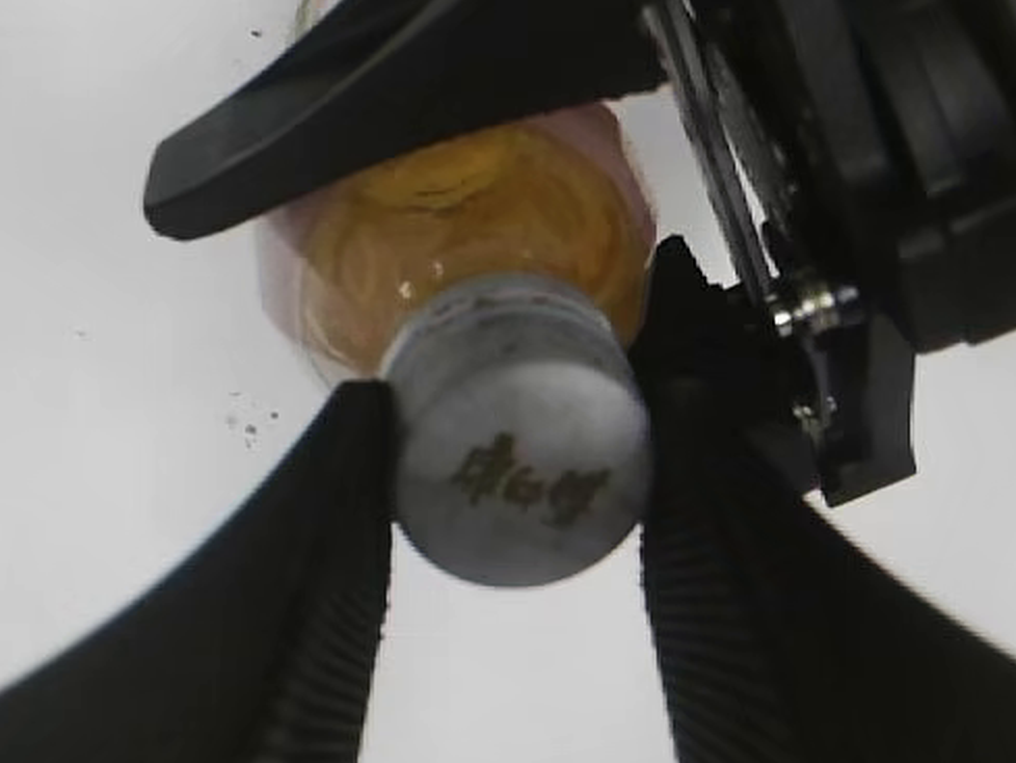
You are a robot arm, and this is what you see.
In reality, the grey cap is 3 cm wide.
